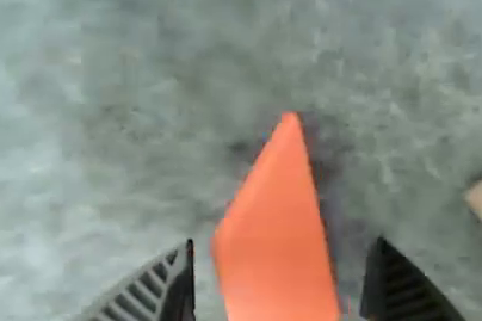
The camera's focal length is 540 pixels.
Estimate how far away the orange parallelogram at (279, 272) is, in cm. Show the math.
True size ≈ 2.4 cm
Endpoints: (219, 285), (330, 262)
Size in the image = √((330 − 219)² + (285 − 262)²) = 113 px
Distance from the camera = focal length × true size ÷ size in the image = 540 × 2.4 ÷ 113 = 11.5 cm
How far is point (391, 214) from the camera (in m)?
0.126
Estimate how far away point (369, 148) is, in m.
0.122
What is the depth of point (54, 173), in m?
0.129
